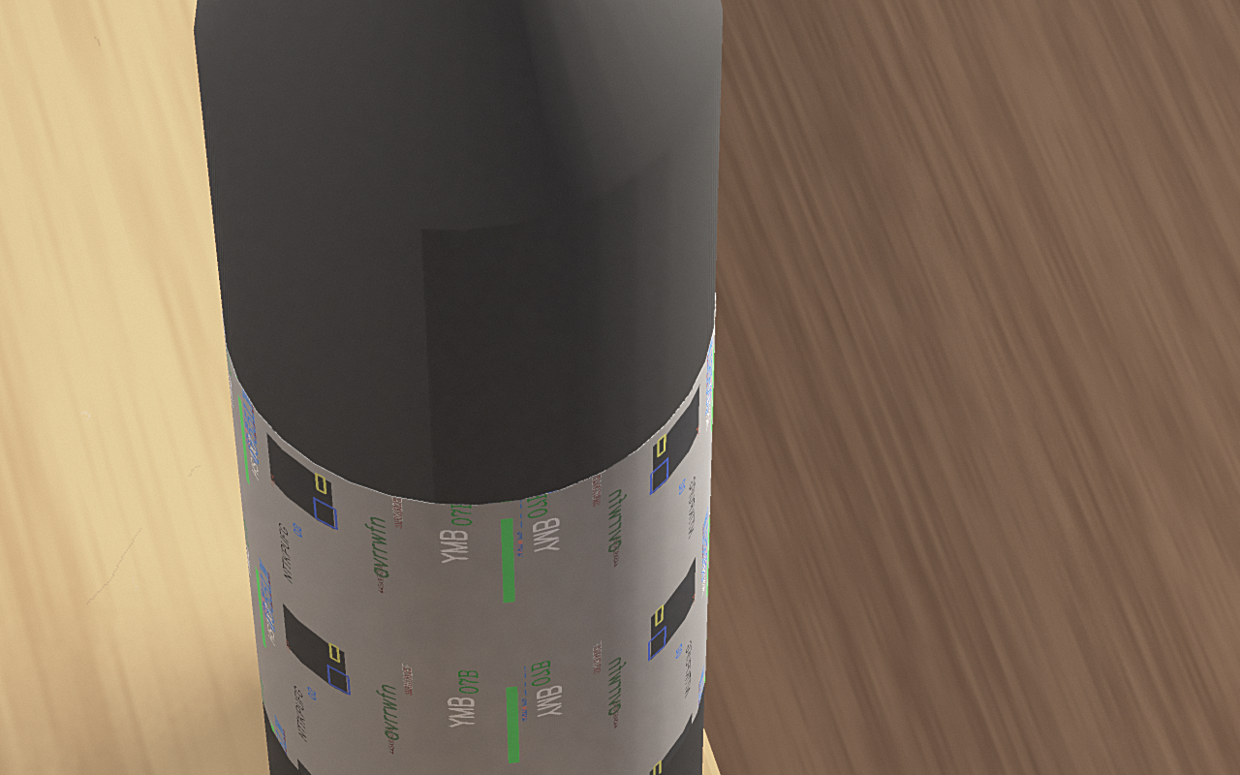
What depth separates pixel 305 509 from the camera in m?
0.90

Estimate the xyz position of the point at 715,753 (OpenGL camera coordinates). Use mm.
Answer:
(37, -144, -1988)

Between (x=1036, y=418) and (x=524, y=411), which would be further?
(x=1036, y=418)

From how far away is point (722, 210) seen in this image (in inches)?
84.58

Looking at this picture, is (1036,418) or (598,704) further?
(1036,418)

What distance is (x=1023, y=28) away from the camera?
7.245 feet

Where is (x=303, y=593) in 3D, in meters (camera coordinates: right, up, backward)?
(-0.058, -0.038, -0.923)

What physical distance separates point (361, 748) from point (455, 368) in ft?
0.42

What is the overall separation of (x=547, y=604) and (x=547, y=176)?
11.8 cm

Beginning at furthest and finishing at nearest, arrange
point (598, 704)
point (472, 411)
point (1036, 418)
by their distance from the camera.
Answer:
point (1036, 418), point (598, 704), point (472, 411)

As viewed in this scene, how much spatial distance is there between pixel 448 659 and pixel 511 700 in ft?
0.06

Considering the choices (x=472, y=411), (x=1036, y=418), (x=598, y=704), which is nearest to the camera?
(x=472, y=411)

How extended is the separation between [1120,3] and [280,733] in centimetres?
129.0

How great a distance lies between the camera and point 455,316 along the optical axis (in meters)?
0.83

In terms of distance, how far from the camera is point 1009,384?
2094 millimetres

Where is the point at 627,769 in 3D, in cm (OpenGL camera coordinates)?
(0.1, -7.3, -96.8)

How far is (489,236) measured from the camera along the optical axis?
2.685 feet

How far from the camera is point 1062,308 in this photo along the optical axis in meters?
2.12

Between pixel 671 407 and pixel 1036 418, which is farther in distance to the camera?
pixel 1036 418

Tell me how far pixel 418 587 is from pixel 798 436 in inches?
46.58

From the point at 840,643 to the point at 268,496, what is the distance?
3.683 ft

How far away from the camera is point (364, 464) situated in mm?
875

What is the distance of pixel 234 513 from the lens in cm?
106.6
